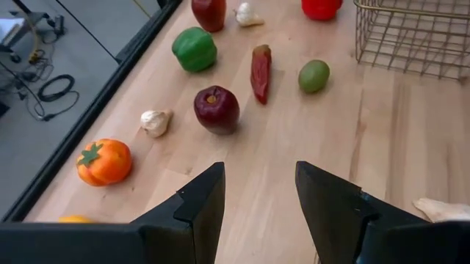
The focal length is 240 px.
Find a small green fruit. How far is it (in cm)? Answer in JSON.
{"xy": [314, 75], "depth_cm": 39.9}
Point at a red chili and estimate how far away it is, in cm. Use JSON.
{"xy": [261, 70], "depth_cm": 43.6}
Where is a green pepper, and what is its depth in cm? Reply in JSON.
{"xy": [195, 48], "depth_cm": 45.9}
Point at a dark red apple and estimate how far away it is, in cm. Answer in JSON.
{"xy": [217, 108], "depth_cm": 35.5}
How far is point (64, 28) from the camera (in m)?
2.450
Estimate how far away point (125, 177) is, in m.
0.412
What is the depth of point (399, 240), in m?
0.045
